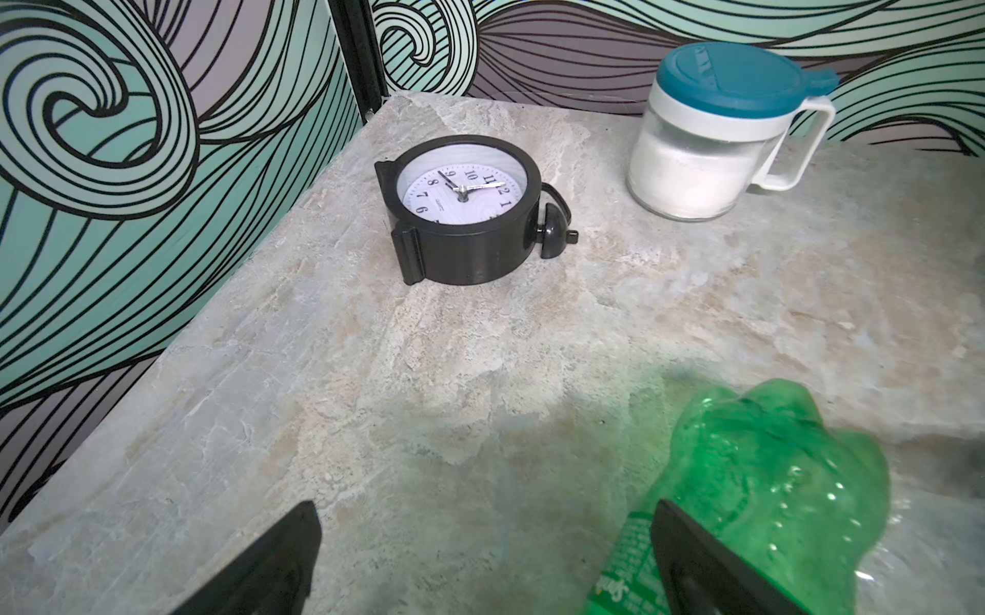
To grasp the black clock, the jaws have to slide left.
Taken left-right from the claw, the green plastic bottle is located 9.3 cm right.
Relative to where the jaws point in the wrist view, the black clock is 5.5 cm up.
